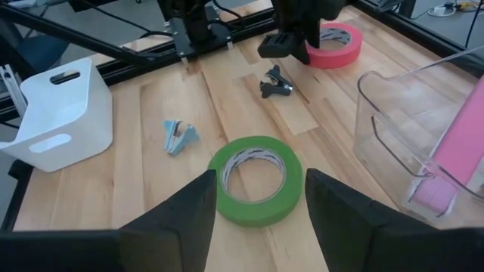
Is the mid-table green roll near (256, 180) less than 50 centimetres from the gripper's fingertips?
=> Yes.
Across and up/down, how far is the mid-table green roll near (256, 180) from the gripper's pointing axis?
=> Right: 1.1 centimetres, down: 11.3 centimetres.
